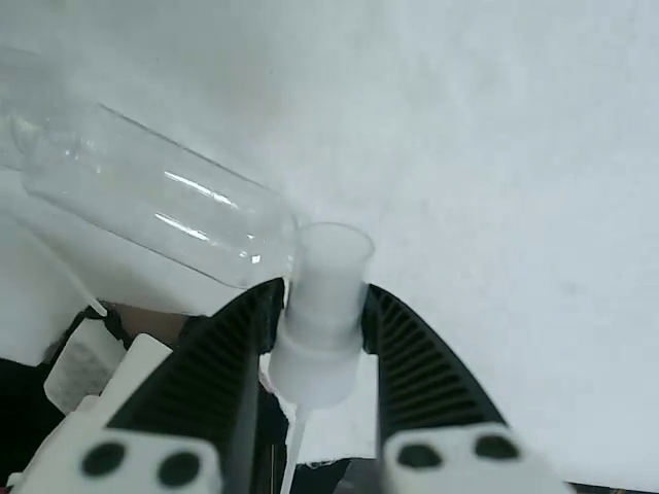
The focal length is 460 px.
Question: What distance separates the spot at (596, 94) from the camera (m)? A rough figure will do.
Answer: about 0.17 m

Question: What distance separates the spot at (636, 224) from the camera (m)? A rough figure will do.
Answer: about 0.19 m

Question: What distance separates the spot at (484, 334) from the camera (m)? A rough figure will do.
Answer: about 0.22 m

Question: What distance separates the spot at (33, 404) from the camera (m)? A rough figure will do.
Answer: about 0.28 m

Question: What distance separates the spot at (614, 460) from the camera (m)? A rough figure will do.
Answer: about 0.25 m

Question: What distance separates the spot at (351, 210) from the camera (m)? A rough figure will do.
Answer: about 0.20 m

